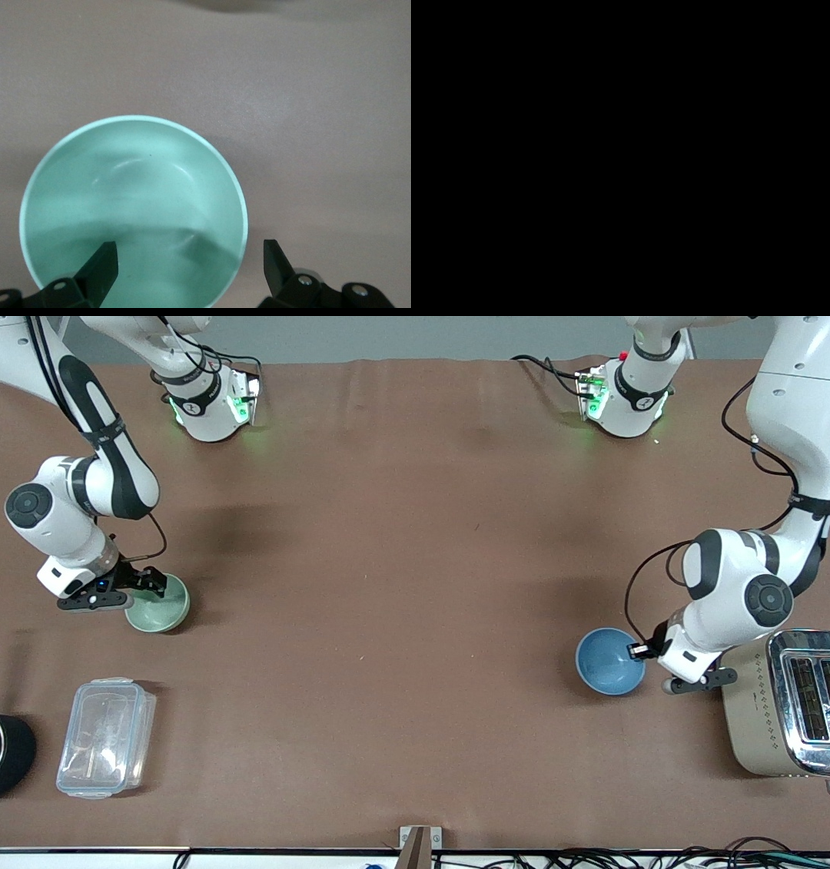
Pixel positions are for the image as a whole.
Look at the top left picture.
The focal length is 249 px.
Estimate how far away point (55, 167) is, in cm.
15.5
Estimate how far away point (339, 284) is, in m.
0.204
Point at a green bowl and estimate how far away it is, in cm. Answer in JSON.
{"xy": [132, 205], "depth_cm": 18.6}
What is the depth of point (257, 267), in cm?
20.0
